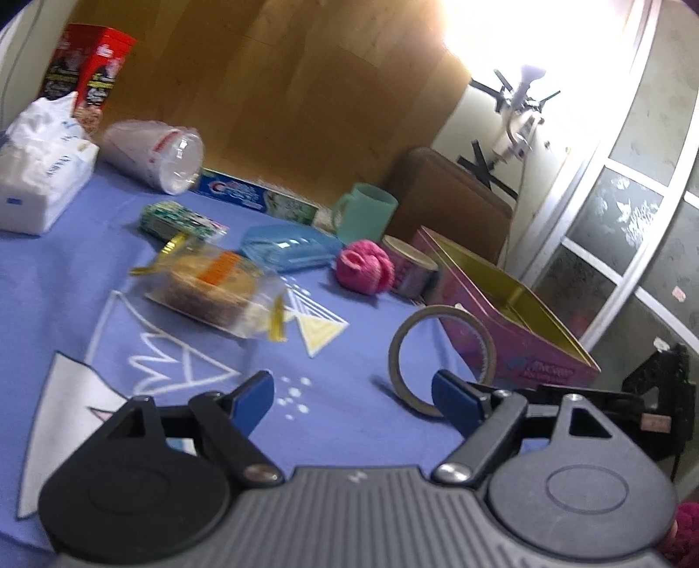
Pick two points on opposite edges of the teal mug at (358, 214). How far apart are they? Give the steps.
True size ≈ 9.4 cm
Edges: (336, 203), (385, 228)
Apparent size = √((385 - 336)² + (228 - 203)²) = 55 px
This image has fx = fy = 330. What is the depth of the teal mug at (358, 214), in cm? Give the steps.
Distance from the camera = focal length × true size / apparent size = 330 × 9.4 / 55 = 56.4 cm
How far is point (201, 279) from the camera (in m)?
0.195
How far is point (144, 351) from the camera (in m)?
0.155
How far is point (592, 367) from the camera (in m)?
0.402
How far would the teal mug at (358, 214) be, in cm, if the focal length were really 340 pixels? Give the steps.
Distance from the camera = focal length × true size / apparent size = 340 × 9.4 / 55 = 58.1 cm
